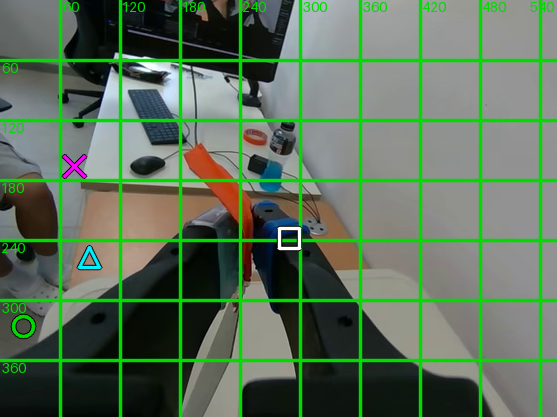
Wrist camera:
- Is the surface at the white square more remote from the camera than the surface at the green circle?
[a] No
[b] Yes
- [a]
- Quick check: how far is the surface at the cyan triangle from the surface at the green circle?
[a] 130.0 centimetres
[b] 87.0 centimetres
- [b]
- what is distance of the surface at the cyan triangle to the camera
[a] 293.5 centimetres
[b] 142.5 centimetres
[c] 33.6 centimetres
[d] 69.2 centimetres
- [d]
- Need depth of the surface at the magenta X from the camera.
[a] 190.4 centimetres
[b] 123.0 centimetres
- [a]
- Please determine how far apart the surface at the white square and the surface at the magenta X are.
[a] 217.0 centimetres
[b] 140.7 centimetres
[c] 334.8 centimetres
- [a]
